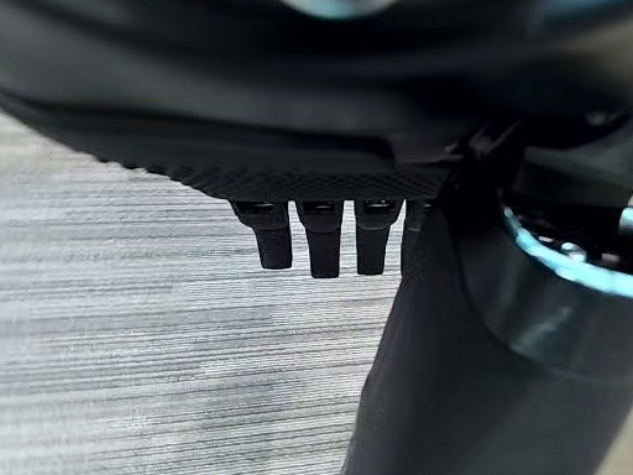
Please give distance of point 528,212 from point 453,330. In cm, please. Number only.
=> 2.4
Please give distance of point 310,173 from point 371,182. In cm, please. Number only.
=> 1.3
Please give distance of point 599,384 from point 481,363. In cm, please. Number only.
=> 1.7
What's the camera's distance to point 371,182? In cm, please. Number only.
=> 7.5
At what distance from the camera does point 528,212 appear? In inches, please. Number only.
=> 2.4
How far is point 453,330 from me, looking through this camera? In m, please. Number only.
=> 0.061
